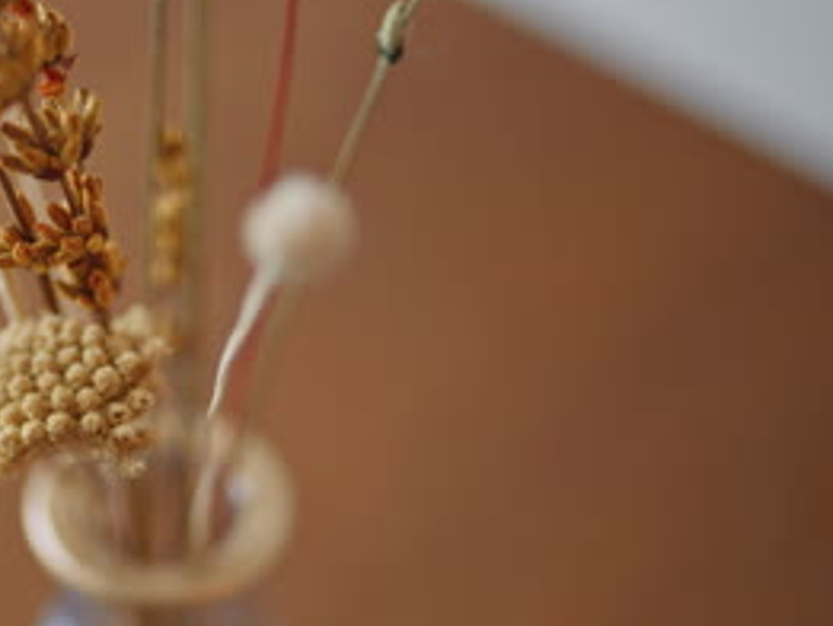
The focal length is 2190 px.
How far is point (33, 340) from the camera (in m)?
0.289
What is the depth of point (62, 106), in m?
0.273
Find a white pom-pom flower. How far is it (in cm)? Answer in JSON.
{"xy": [298, 228], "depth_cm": 27.7}
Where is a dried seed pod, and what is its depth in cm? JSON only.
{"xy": [52, 394], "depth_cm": 28.2}
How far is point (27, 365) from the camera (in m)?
0.286
